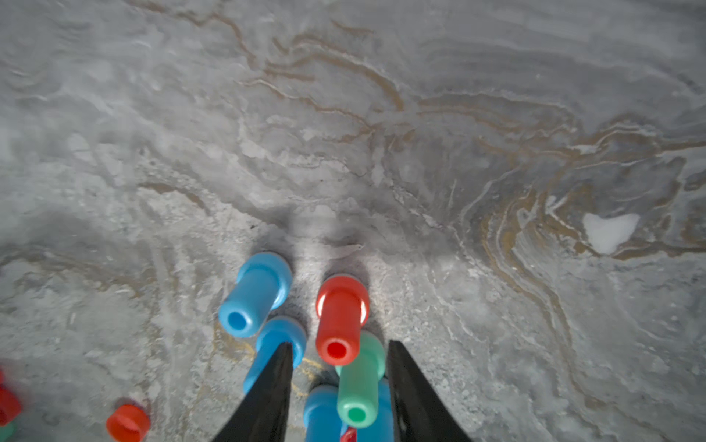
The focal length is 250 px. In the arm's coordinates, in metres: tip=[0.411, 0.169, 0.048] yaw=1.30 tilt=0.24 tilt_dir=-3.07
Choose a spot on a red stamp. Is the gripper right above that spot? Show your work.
Red stamp: pixel (339, 321)
Going straight down, the gripper lands at: (344, 353)
Error right in the image ≈ -0.003 m
Error up in the image ≈ 0.011 m
Image right, in the arm's axes = (cos(yaw), sin(yaw)) = (cos(1.30), sin(1.30)) = (0.267, 0.964)
Image up, in the arm's axes = (-sin(yaw), cos(yaw)) = (-0.964, 0.267)
Move = error right × image right + error up × image up = -0.003 × (0.267, 0.964) + 0.011 × (-0.964, 0.267) = (-0.011, 0.000) m
Target = tip + move = (0.411, 0.169) + (-0.011, 0.000) = (0.400, 0.169) m
Distance to move = √((-0.011)² + 0.000²) = 0.011 m
Lined up (within 0.02 m)? 0.011 < 0.02, so yes
